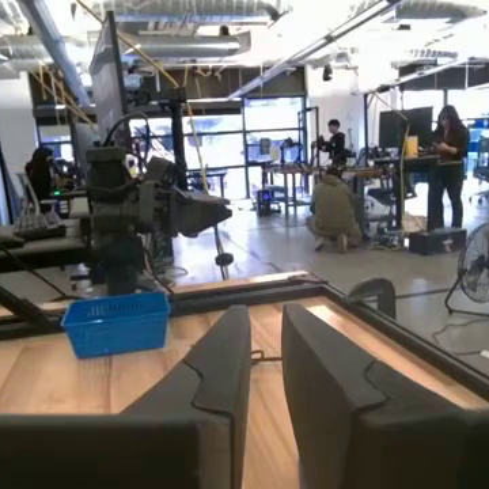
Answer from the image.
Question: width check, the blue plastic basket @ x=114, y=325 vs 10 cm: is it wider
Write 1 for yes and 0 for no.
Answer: 1

